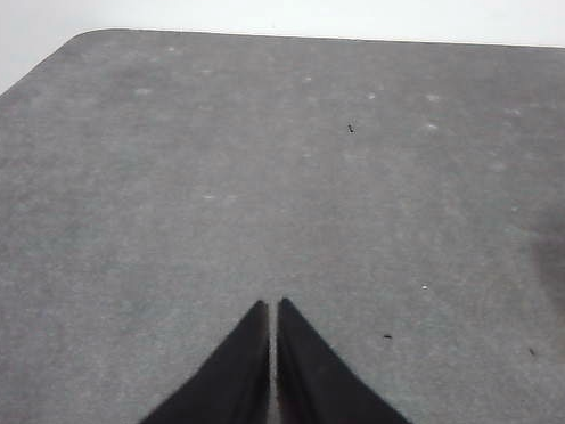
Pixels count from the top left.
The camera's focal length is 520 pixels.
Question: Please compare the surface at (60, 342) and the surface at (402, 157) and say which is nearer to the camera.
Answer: surface at (60, 342)

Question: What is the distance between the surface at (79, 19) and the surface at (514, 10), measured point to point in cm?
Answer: 56.3

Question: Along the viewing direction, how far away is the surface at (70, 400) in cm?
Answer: 23.3

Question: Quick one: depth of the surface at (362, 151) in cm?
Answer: 43.6

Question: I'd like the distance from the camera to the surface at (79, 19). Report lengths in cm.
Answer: 66.3

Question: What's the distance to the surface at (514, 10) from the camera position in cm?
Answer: 66.4

